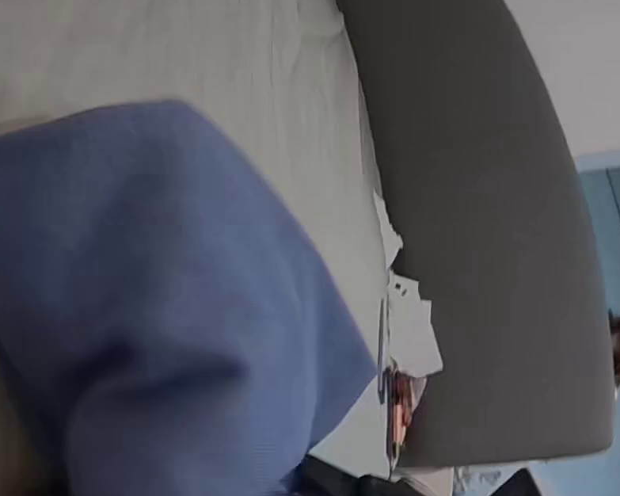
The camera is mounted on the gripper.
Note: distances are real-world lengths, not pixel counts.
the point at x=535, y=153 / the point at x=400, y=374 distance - 61.6cm
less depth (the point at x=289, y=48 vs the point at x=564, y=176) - the point at x=289, y=48
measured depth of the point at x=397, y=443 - 83.5cm
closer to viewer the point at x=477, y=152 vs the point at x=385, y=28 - the point at x=477, y=152
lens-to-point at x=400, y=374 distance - 90.8cm
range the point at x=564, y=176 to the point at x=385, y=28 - 65.0cm
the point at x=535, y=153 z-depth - 102.9cm
